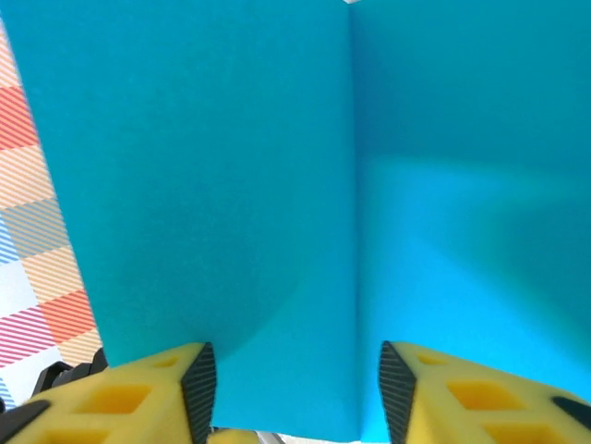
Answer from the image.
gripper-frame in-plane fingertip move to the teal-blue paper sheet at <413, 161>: 1.4 inches to the right, 1.6 inches up
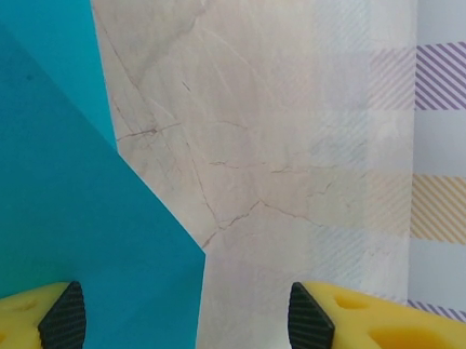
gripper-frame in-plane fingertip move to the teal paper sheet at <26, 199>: 1.3 inches to the left, 0.9 inches up
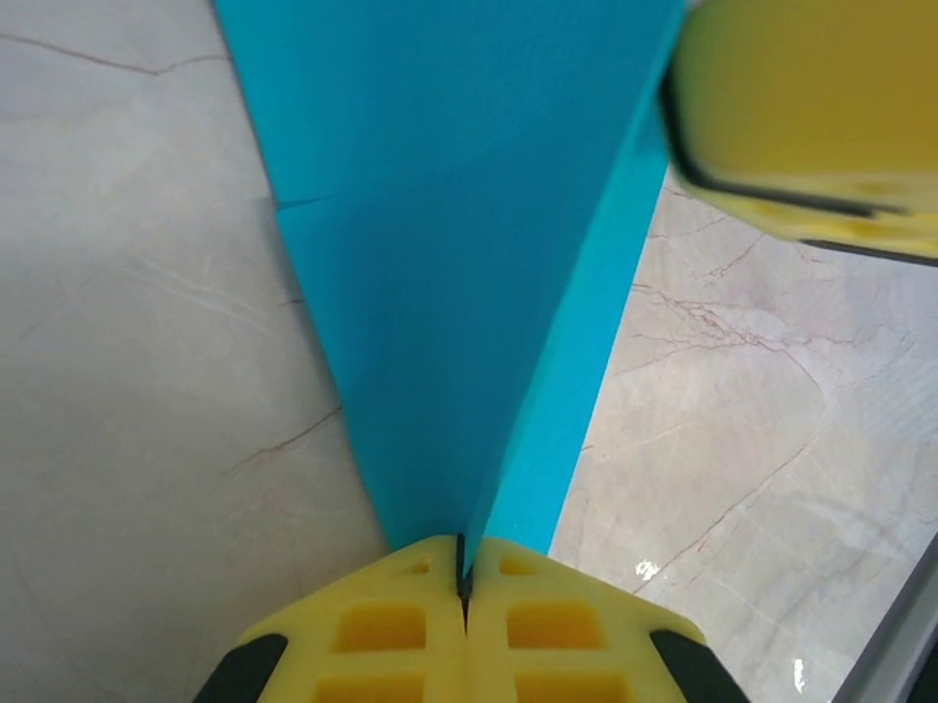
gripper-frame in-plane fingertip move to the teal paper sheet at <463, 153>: 0.0 inches to the left, 2.4 inches up
